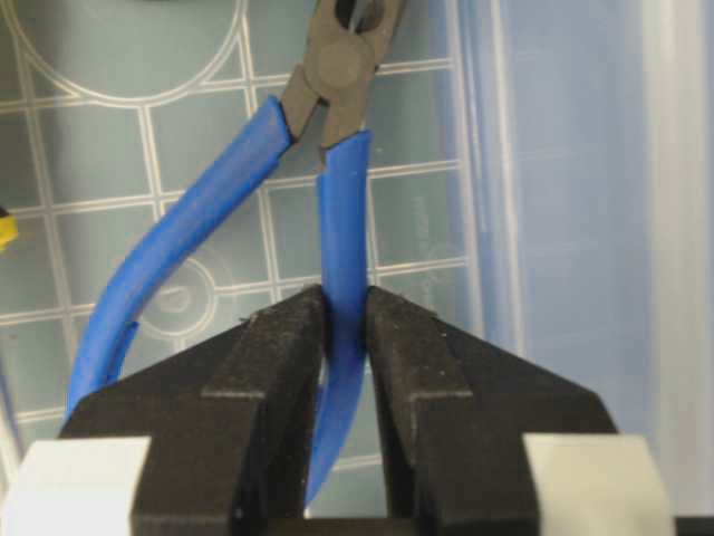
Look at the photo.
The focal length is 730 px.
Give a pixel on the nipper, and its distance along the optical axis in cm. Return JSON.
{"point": [337, 201], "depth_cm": 13.0}
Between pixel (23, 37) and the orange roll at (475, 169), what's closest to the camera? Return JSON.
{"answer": null}
